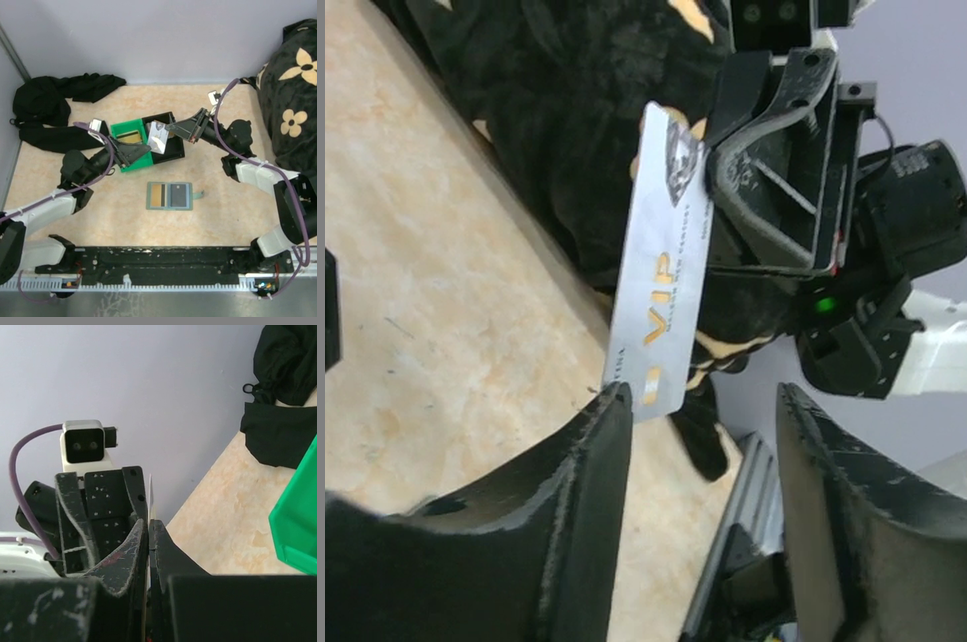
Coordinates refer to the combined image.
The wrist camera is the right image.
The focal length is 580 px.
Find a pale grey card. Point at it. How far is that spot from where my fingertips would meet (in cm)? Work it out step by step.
Where the fingertips would meet: at (702, 396), depth: about 14.9 cm
Pale grey card: at (661, 281), depth: about 16.1 cm
Forward = object depth - fingertip depth = 16.1 - 14.9 = 1.2 cm
Right of the fingertips: about -1.1 cm
Down from the fingertips: about -3.0 cm
Total distance = sqrt(forward^2 + right^2 + down^2) = sqrt(1.2^2 + (-1.1)^2 + (-3.0)^2) = 3.4 cm
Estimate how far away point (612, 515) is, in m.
0.108
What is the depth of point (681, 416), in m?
0.661
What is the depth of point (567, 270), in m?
0.652
